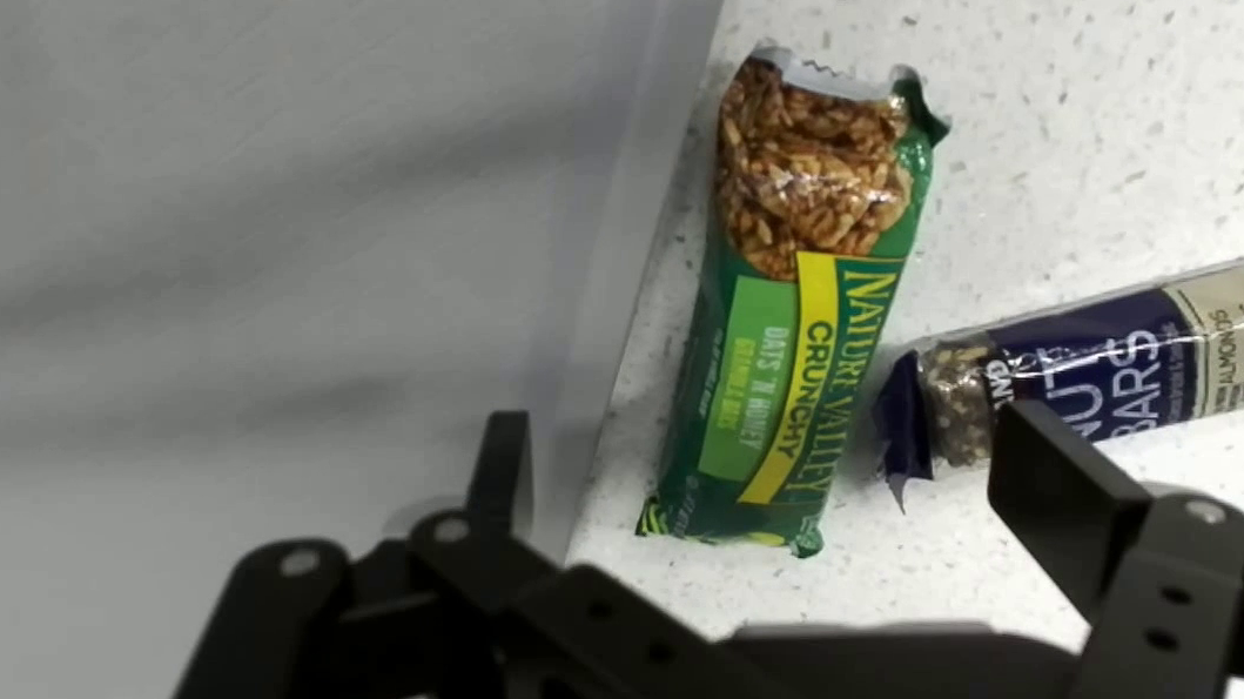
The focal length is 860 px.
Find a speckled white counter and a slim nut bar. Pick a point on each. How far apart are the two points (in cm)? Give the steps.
Speckled white counter: pixel (1087, 72), depth ≈ 17.8 cm
Slim nut bar: pixel (1122, 354), depth ≈ 19.1 cm
Difference across the image ≈ 6.1 cm
Depth difference = 19.1 - 17.8 = 1.3 cm
Straight-line distance = sqrt(difference across the image^2 + depth difference^2) = sqrt(6.1^2 + 1.3^2) = 6.2 cm
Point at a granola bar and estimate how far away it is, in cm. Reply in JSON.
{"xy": [800, 317], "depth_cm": 17.9}
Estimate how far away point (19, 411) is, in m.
0.224
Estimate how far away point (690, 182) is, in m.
0.191
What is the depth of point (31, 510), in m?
0.241
